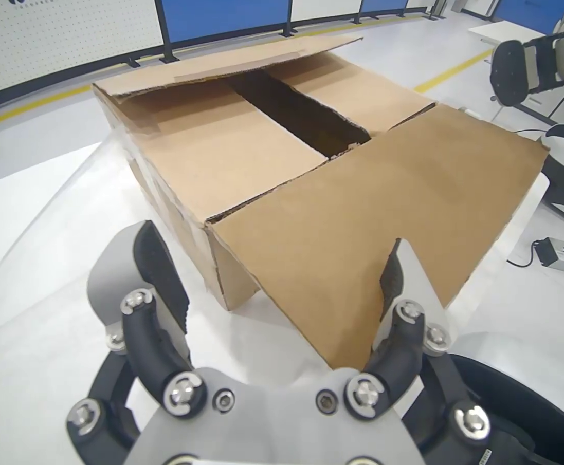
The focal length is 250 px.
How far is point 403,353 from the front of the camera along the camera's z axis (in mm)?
72

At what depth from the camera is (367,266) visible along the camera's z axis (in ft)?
0.452

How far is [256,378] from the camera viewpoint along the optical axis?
0.795 ft

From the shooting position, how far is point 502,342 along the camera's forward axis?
543 millimetres

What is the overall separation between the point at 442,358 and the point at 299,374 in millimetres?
200

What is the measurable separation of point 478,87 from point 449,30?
222.6 centimetres

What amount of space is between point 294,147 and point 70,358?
1.001ft

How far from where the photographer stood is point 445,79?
2397mm

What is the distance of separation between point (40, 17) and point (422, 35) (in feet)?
13.812

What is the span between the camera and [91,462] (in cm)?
5.6

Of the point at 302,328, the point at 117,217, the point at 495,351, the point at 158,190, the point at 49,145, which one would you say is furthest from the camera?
the point at 49,145

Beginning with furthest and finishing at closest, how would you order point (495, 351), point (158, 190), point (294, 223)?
point (495, 351) > point (158, 190) > point (294, 223)

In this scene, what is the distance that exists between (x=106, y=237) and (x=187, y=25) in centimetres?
253.8

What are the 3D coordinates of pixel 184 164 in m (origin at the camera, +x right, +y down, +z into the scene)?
(-0.073, -0.051, 0.179)

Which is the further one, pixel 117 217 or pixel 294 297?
pixel 117 217

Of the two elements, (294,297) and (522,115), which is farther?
(522,115)

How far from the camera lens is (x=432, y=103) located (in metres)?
0.274

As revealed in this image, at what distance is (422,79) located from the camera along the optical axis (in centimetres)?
232.0

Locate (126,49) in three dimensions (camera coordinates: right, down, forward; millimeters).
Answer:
(-1252, -1474, 1826)

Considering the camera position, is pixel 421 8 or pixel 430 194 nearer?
pixel 430 194

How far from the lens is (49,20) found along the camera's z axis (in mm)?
1415

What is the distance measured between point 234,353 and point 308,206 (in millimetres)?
184

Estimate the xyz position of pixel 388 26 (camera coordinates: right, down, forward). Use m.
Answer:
(1.517, -2.929, 3.319)
